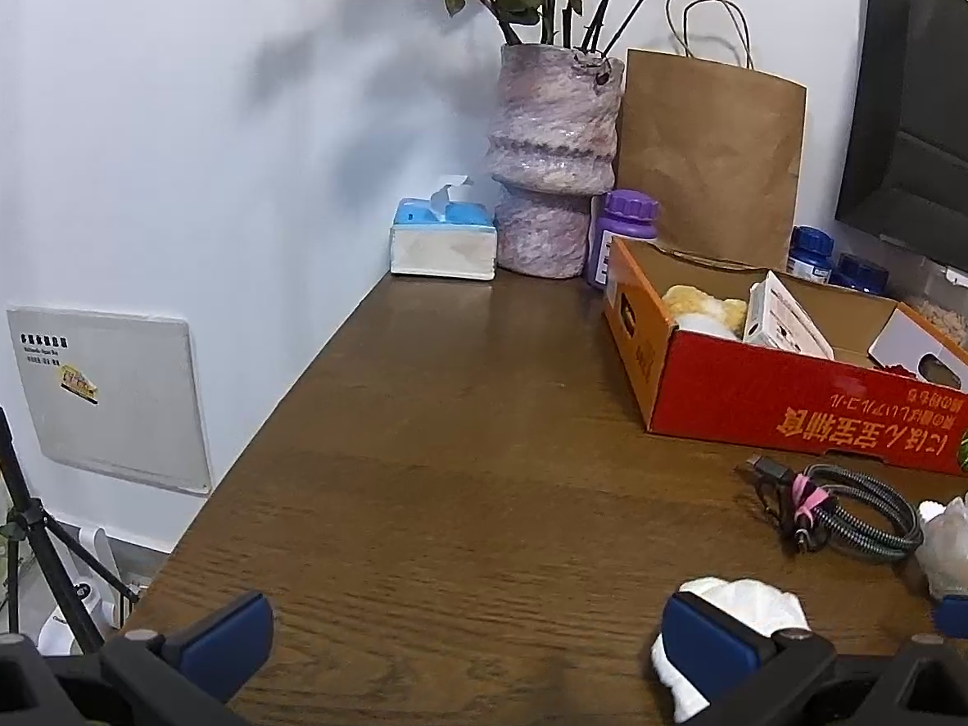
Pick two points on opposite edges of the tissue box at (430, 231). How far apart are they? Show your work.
Physical size: about 10.2 cm
Opposite edges: (392, 229), (496, 237)
Size in the image = sqrt((496 - 392)^2 + (237 - 229)^2) = 104 px
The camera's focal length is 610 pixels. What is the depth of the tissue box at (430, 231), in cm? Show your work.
Distance = focal length * physical size / size in the image = 610 * 10.2 / 104 = 59.8 cm
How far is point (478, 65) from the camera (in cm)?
61.3
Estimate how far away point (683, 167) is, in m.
0.576
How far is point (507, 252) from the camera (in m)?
0.622
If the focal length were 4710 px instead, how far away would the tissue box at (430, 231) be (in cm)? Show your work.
Distance = focal length * physical size / size in the image = 4710 * 10.2 / 104 = 461.9 cm
